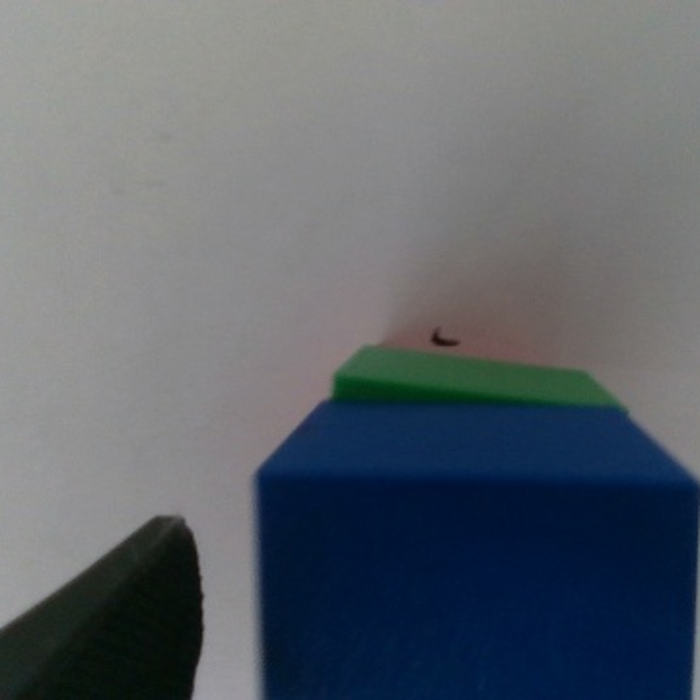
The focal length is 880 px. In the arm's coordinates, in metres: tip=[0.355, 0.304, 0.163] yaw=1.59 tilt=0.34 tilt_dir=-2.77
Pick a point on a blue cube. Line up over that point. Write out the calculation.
Blue cube: at (479, 566)
Where the gripper would land: (466, 577)
Error right in the image ≈ 0.001 m
Error up in the image ≈ 0.001 m
Image right, in the arm's axes = (cos(yaw), sin(yaw)) = (cos(1.59), sin(1.59)) = (-0.019, 1.000)
Image up, in the arm's axes = (-sin(yaw), cos(yaw)) = (-1.000, -0.019)
Move = error right × image right + error up × image up = 0.001 × (-0.019, 1.000) + 0.001 × (-1.000, -0.019) = (-0.001, 0.001) m
Target = tip + move = (0.355, 0.304) + (-0.001, 0.001) = (0.354, 0.305) m
Distance to move = √((-0.001)² + 0.001²) = 0.001 m
Lined up to begin with (within 0.02 m)? 0.001 < 0.02, so yes
